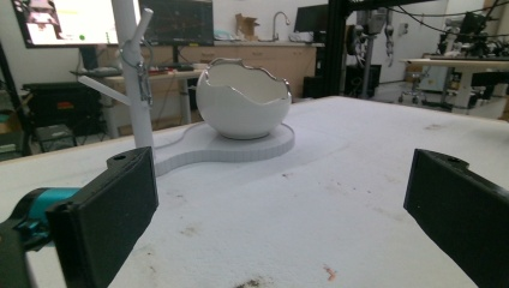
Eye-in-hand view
### Tell me how wide the white eggshell-shaped bowl at (243, 97) is.
4.8 inches.

